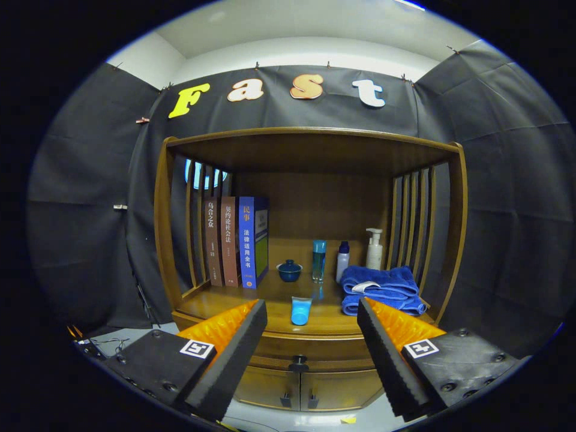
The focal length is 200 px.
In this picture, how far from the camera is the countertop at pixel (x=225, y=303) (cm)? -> 39.1 centimeters.
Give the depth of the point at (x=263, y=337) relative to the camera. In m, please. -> 0.282 meters.
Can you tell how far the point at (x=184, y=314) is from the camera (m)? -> 0.319 meters.
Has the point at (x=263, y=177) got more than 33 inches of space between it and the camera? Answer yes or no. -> No.
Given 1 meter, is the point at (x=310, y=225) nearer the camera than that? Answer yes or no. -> Yes.
